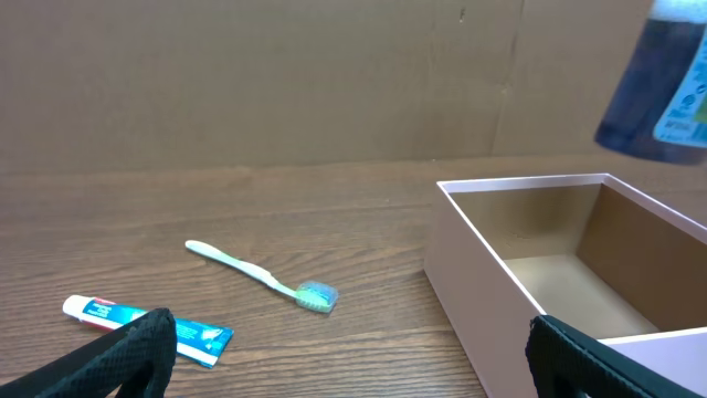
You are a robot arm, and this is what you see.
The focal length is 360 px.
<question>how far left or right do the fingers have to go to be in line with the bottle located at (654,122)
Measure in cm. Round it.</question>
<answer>19 centimeters to the right to line up with the bottle located at (654,122).</answer>
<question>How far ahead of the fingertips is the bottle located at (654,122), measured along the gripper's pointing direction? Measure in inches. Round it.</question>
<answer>Approximately 6 inches.</answer>
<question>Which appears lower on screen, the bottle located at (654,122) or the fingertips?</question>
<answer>The fingertips are lower in the image.</answer>
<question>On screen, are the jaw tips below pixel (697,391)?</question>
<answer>No.</answer>
